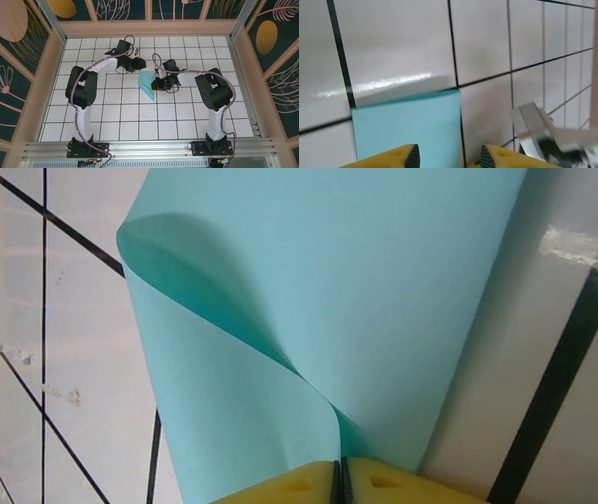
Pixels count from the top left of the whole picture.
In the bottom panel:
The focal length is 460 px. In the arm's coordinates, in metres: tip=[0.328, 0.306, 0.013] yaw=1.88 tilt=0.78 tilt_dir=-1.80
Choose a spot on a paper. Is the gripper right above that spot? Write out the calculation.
Paper: at (368, 204)
Spot straight below the gripper: (351, 478)
Offset right in the picture ≈ 0.007 m
Offset up in the picture ≈ 0.054 m
Picture right, in the arm's axes = (cos(yaw), sin(yaw)) = (cos(1.88), sin(1.88)) = (-0.304, 0.953)
Picture up, in the arm's axes = (-sin(yaw), cos(yaw)) = (-0.953, -0.304)
Move = offset right · picture right + offset up · picture up = 0.007 · (-0.304, 0.953) + 0.054 · (-0.953, -0.304) = (-0.054, -0.010) m
Goal = tip + move = (0.328, 0.306) + (-0.054, -0.010) = (0.274, 0.296) m
Length of the move = √((-0.054)² + (-0.010)²) = 0.055 m
Lined up (within 0.02 m)? 0.055 ≥ 0.02, so no
